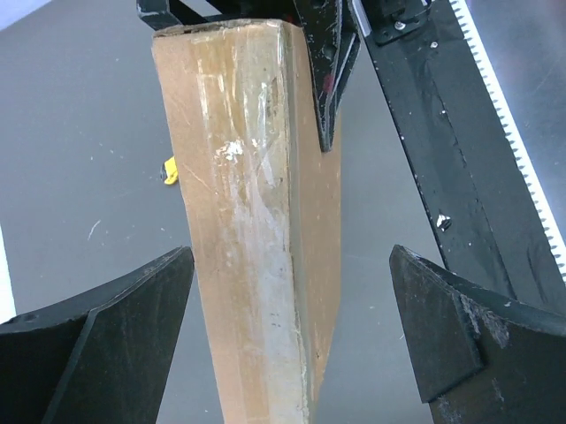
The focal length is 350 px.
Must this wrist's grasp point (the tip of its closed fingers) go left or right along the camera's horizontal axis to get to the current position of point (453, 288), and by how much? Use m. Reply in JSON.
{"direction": "right", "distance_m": 0.046}

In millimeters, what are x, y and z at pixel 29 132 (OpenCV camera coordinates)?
(-477, -149, 632)

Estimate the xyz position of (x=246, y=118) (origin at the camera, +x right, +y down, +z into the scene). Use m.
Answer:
(-0.019, -0.044, 0.161)

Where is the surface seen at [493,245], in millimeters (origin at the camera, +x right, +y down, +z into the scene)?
(247, 39, 412)

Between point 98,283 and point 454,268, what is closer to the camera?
point 454,268

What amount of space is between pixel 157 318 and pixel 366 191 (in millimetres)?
383

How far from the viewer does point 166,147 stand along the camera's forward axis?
0.548m

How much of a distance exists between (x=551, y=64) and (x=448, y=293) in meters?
0.463

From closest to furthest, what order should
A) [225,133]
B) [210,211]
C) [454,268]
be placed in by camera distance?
[225,133], [210,211], [454,268]

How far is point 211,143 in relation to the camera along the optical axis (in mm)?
170

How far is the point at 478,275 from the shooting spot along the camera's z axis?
16.34 inches

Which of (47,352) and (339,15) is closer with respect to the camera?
(47,352)

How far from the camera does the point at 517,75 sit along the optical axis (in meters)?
0.418

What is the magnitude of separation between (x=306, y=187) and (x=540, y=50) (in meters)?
0.407

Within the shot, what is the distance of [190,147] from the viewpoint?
0.574 ft

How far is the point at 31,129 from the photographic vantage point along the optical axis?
631 mm

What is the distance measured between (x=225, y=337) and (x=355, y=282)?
27.0 cm

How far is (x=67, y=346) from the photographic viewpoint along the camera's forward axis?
6.9 cm

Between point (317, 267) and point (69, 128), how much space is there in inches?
22.67

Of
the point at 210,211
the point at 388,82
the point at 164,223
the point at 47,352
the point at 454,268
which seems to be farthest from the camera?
the point at 164,223

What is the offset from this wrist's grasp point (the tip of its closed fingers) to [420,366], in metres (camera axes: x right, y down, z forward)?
(0.044, 0.033, -0.033)

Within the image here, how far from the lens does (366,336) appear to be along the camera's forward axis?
449 millimetres

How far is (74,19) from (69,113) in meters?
0.174

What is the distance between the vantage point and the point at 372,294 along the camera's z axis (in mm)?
450

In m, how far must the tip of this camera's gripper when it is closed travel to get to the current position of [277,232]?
0.034

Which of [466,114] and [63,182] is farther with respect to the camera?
[63,182]

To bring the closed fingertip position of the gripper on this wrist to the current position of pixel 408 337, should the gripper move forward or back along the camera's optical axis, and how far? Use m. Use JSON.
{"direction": "back", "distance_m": 0.020}
